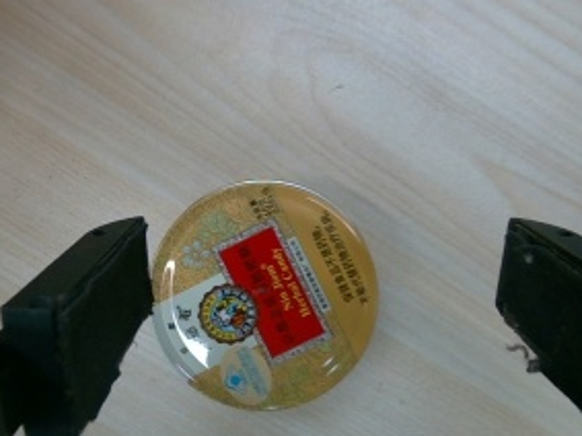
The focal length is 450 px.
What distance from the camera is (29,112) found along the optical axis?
15.3 cm

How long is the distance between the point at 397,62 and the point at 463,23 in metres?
0.027

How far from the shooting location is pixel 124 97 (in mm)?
154

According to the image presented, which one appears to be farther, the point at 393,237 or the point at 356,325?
the point at 393,237

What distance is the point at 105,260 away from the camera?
7.8 cm

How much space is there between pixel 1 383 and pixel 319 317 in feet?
0.285

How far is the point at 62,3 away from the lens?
152 mm

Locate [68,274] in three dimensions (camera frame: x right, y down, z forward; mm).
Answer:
(-36, 9, 72)

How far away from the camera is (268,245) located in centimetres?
13.3

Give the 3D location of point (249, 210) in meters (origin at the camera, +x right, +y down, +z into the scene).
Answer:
(-0.012, -0.002, 0.133)

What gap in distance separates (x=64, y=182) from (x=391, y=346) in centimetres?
12.9

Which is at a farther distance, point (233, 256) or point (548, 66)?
point (548, 66)

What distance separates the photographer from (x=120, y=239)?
3.35 inches

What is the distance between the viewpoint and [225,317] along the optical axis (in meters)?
0.134

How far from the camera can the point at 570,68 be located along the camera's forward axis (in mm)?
157

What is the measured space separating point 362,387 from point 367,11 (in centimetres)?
13.3

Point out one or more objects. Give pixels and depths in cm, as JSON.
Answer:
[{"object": "round gold tin", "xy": [264, 295], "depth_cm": 13.4}]

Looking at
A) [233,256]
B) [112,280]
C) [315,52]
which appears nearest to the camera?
[112,280]
